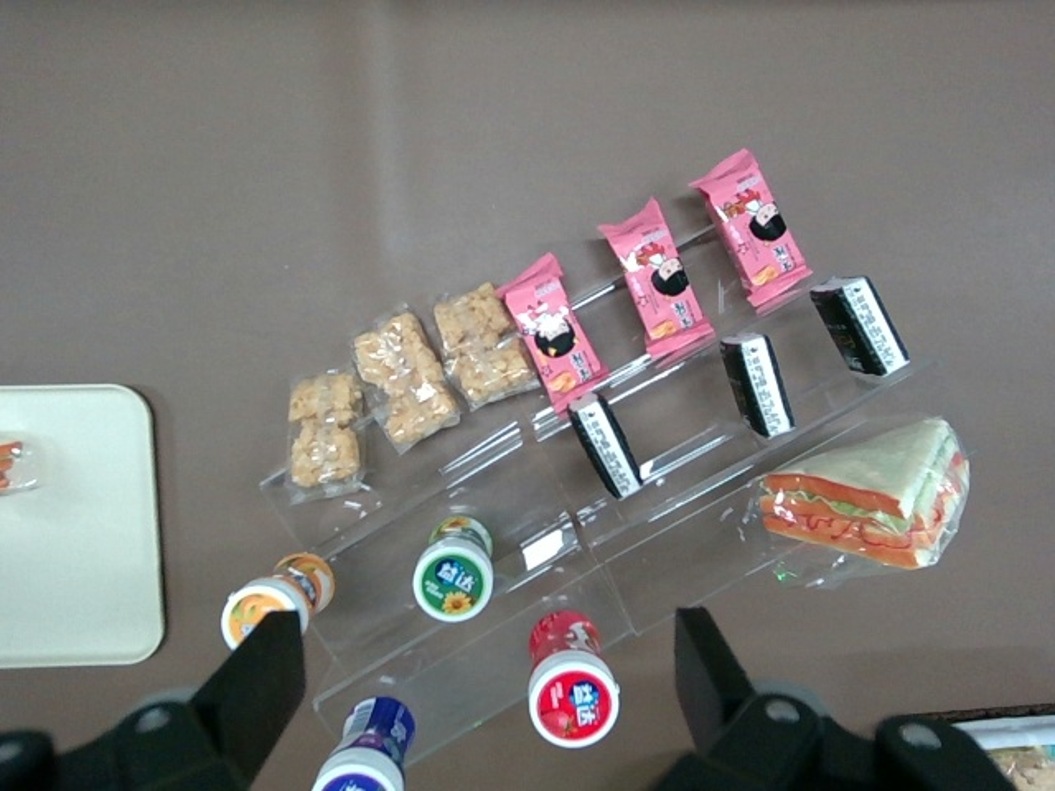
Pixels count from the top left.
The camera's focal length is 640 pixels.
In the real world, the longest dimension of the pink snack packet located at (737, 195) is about 12.2 centimetres.
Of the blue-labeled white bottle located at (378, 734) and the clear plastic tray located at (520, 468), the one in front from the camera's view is the blue-labeled white bottle.
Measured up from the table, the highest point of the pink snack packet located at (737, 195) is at 6.3 centimetres.
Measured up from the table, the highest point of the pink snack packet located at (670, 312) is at 6.5 centimetres.
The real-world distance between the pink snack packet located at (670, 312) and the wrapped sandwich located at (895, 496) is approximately 23.5 centimetres.
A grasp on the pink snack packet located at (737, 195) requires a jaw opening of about 5.1 centimetres.
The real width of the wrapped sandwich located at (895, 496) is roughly 12.5 centimetres.
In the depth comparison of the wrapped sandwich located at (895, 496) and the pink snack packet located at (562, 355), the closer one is the wrapped sandwich.
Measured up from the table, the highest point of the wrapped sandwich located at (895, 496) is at 25.3 centimetres.
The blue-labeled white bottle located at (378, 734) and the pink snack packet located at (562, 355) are 30.9 centimetres apart.
